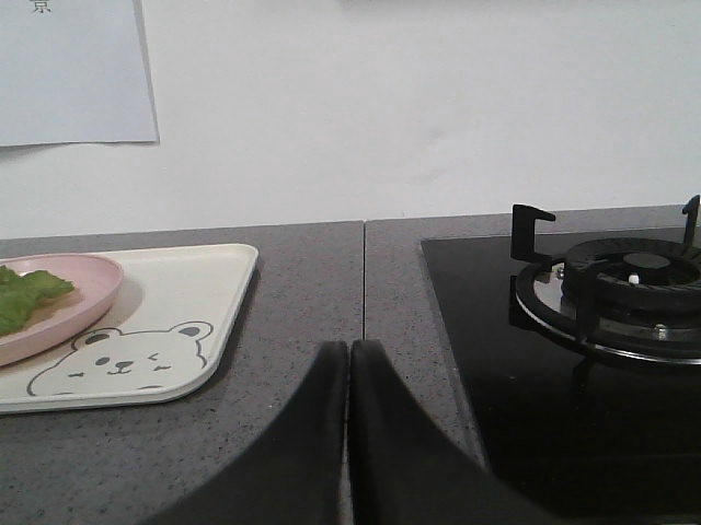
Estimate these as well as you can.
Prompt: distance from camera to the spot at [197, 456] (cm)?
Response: Depth: 28.9 centimetres.

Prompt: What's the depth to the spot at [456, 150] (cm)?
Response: The spot at [456, 150] sits about 65.5 centimetres away.

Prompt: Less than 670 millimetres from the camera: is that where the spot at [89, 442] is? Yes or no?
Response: Yes

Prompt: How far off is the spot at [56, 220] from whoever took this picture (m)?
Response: 0.692 metres, roughly.

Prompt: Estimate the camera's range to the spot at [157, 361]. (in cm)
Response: Estimated at 38.0 centimetres.

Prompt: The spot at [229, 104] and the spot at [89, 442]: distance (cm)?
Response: 43.5 centimetres or so.

